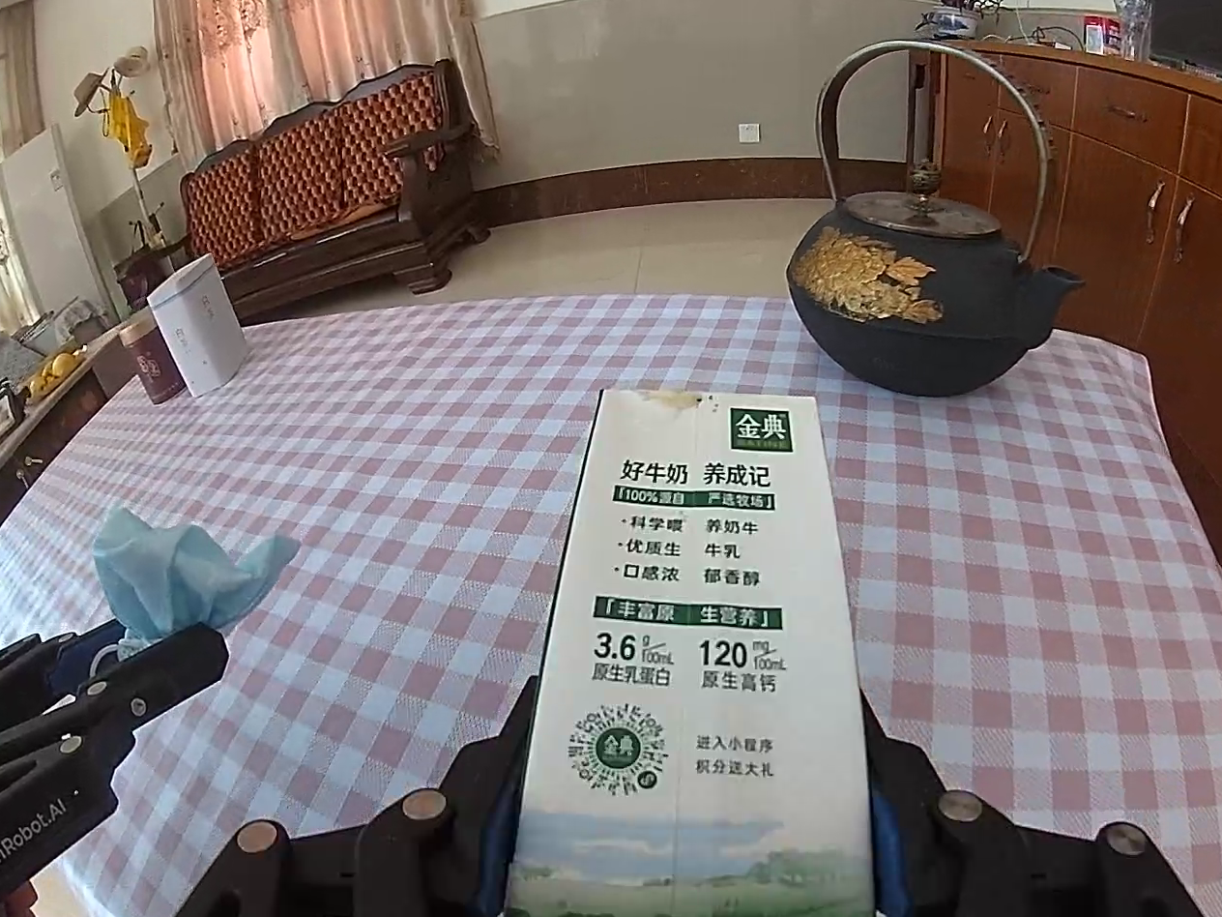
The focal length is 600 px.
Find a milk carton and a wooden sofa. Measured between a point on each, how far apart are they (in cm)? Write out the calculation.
Milk carton: at (697, 632), depth: about 9.9 cm
Wooden sofa: at (333, 168), depth: about 178.9 cm
Gap in the image plane: about 213.8 cm
Depth gap = 178.9 - 9.9 = 169.0 cm
Distance = sqrt(gap in the image plane^2 + depth gap^2) = sqrt(213.8^2 + 169.0^2) = 272.5 cm
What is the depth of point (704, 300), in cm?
41.4
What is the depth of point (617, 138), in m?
2.005
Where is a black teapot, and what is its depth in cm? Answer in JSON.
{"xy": [924, 294], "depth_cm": 24.2}
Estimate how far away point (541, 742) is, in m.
0.086
